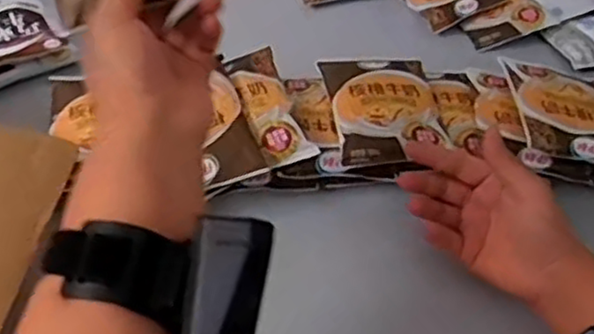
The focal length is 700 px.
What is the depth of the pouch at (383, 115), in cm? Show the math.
Endpoints: (318, 63), (449, 145)
True span ≈ 13.6 cm
Span in pixels = √((449 − 318)² + (145 − 63)²) = 155 px
Depth = focal length × true span ÷ span in pixels = 700 × 13.6 ÷ 155 = 61.4 cm
